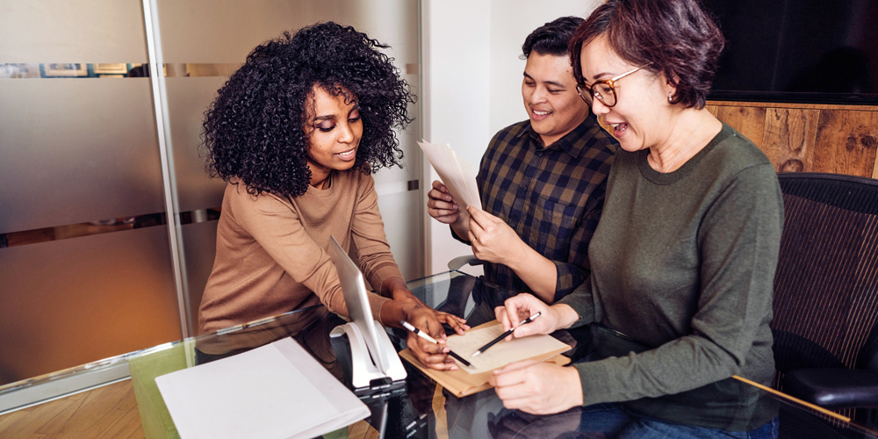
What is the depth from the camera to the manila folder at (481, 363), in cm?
111.9
